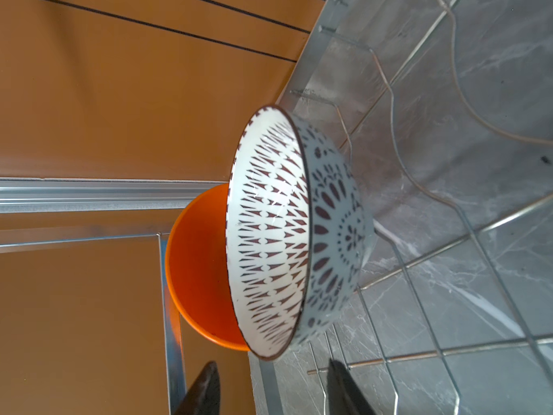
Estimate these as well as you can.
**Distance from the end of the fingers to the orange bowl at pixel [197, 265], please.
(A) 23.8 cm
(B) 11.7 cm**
B

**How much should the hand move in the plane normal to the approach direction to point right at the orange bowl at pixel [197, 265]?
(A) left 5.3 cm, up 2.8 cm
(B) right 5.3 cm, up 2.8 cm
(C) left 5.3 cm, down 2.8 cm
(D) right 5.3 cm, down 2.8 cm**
C

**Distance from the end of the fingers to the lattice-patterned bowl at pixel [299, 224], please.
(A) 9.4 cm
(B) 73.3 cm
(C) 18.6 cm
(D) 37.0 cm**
A

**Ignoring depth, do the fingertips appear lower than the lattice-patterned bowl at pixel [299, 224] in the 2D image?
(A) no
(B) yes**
B

